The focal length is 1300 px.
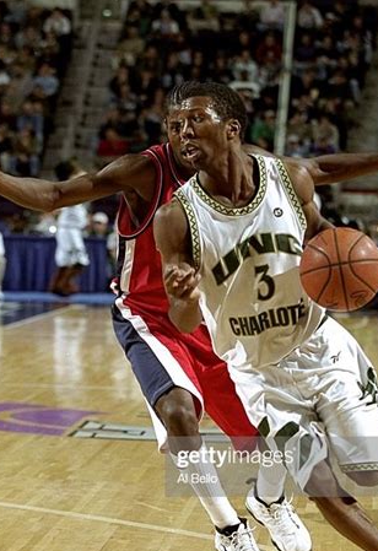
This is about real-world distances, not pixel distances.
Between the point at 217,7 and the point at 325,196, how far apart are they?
4200 mm

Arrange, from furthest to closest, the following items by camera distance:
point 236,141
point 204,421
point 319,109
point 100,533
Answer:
point 319,109 > point 204,421 > point 100,533 > point 236,141

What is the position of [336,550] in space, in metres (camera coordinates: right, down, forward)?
(0.59, 1.10, 5.18)

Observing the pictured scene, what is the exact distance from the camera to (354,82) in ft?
68.7

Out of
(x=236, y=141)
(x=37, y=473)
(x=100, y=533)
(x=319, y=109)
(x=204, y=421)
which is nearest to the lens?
(x=236, y=141)

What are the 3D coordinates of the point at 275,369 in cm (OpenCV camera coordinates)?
(30, 33, 452)

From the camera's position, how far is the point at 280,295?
4464mm

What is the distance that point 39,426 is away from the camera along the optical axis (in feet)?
26.8

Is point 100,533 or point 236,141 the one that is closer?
point 236,141

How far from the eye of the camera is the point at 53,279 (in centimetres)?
1882

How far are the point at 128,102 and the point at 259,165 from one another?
16810mm

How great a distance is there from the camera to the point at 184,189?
4504 millimetres

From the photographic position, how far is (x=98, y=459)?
709 cm

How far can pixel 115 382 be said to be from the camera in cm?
1022

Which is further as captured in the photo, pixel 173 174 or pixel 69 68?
pixel 69 68

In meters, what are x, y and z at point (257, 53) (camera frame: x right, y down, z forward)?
(1.10, -3.59, 21.21)

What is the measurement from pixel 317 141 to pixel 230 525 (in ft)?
51.2

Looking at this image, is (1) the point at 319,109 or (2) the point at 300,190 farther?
(1) the point at 319,109

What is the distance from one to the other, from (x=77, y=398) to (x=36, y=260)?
9894mm

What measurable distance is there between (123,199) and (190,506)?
5.39 feet

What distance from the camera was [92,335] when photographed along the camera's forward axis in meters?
13.7

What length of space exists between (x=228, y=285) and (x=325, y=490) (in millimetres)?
768

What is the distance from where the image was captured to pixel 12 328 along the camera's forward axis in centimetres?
1427
